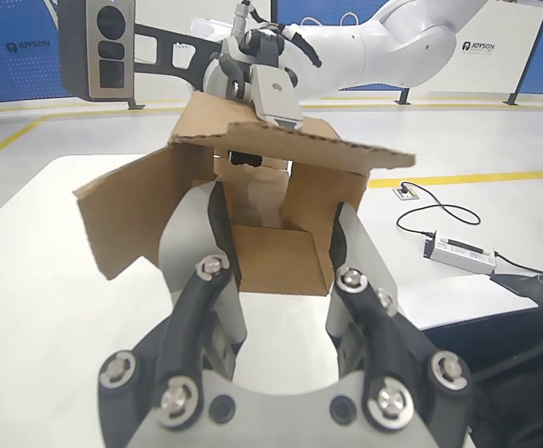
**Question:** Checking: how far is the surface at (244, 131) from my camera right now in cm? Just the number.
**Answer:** 8

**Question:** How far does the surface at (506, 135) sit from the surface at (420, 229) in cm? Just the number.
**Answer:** 187

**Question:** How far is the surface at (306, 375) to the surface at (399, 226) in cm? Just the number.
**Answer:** 130

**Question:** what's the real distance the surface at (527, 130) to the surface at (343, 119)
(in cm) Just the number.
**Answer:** 178

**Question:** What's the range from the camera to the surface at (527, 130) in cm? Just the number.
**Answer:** 245

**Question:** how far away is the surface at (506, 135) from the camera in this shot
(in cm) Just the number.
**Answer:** 236

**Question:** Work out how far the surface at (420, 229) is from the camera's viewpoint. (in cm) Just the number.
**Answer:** 140

